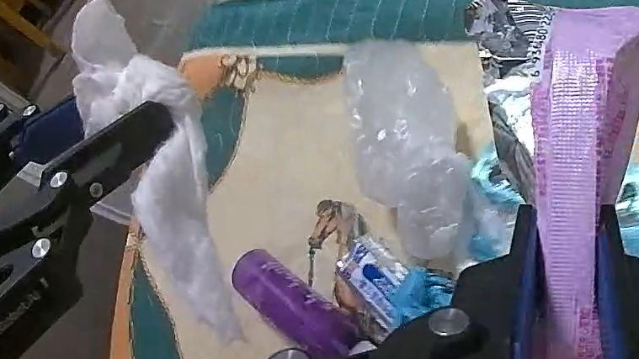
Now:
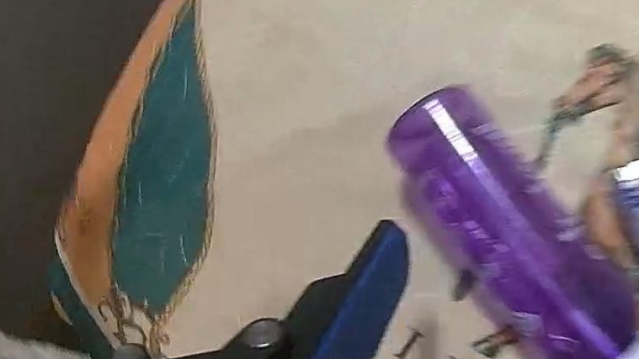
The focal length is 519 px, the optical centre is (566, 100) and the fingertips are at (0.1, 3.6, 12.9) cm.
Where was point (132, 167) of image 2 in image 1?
out of view
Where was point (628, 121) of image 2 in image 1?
[342, 236]
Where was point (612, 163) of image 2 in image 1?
[341, 261]
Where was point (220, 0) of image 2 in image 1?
[151, 247]
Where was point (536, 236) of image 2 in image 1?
[310, 315]
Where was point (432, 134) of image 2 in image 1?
[254, 280]
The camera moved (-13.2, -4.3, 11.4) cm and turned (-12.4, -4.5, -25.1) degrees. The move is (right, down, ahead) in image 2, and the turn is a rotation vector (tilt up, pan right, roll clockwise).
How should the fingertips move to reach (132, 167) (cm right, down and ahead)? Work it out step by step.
Same point in image 1: out of view, so can't triangulate
Estimated depth ≈ 17.3 cm
Right of the camera ≈ -19.7 cm
Down from the camera ≈ 3.1 cm
Offset = (right, down, depth) - fingertips = (-19.7, 3.1, 17.3) - (0.1, 3.6, 12.9) = (-19.8, -0.5, 4.4) cm
Would the fingertips close on that exact spot? no
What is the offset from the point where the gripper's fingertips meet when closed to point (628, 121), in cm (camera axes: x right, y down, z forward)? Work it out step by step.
Same point in image 1: (342, 236)
Lens distortion: too large to triangulate
Estimated depth ≈ 16.4 cm
Right of the camera = (x - centre x) · depth / focal length = (628 - 566) · 16.4 / 519 = 2.0 cm
Down from the camera = (y - centre y) · depth / focal length = (121 - 100) · 16.4 / 519 = 0.7 cm
Offset = (right, down, depth) - fingertips = (2.0, 0.7, 16.4) - (0.1, 3.6, 12.9) = (1.9, -2.9, 3.5) cm
Would the fingertips close on that exact spot? no
